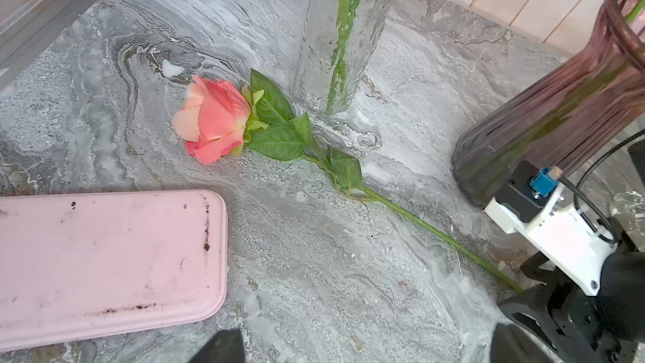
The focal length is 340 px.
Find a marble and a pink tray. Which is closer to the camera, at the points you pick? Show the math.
Marble: at (363, 312), depth ~ 29.3 cm
Pink tray: at (11, 272), depth ~ 21.4 cm
Compare the depths: 21.4 < 29.3
Closer to the camera: pink tray
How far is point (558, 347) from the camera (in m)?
0.230
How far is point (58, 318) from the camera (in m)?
0.211
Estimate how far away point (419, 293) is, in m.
0.314
